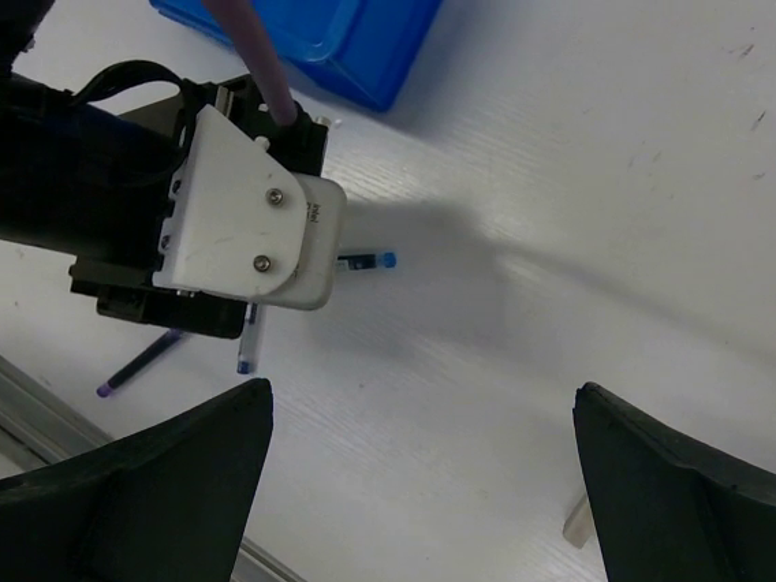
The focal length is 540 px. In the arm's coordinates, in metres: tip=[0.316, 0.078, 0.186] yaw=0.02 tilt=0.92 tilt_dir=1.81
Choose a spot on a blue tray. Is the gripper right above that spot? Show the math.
Blue tray: pixel (355, 47)
Going straight down, the gripper lands at: (515, 361)
Gap right in the picture ~ -0.070 m
Gap up in the picture ~ 0.160 m
Picture right, in the arm's axes = (cos(yaw), sin(yaw)) = (cos(0.02), sin(0.02)) = (1.000, 0.020)
Picture up, in the arm's axes = (-sin(yaw), cos(yaw)) = (-0.020, 1.000)
Move = gap right * picture right + gap up * picture up = -0.070 * (1.000, 0.020) + 0.160 * (-0.020, 1.000) = (-0.073, 0.159) m
Target = tip + move = (0.316, 0.078) + (-0.073, 0.159) = (0.243, 0.237) m
Length of the move = sqrt((-0.073)**2 + 0.159**2) = 0.175 m
Lined up (within 0.02 m)? 0.175 >= 0.02, so no
